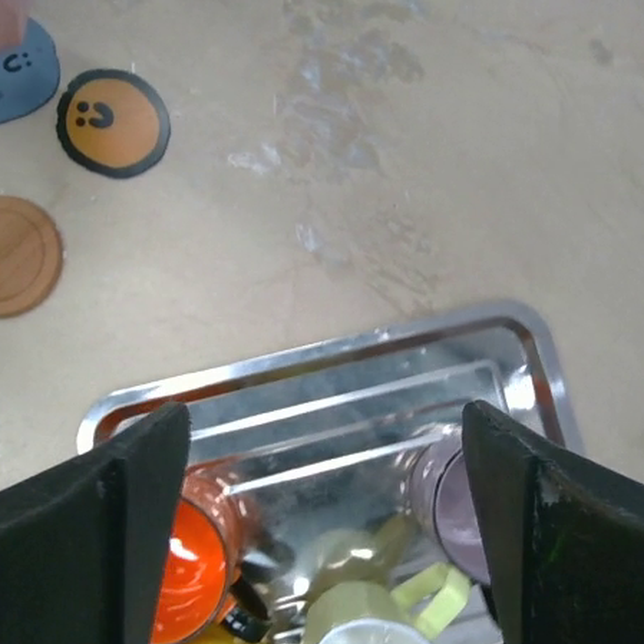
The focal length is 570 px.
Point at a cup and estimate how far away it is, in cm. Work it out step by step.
Location: (366, 638)
Edge pixels: (306, 625), (446, 625)
Apparent size = 446 - 306 = 140 px
Actual size ~ 8.1 cm
Depth = focal length * actual size / apparent size = 570 * 8.1 / 140 = 33.0 cm
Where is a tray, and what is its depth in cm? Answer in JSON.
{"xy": [311, 426], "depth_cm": 41.2}
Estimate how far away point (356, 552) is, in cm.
40.4
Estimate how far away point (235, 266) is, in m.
0.422
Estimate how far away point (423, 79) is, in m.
0.446
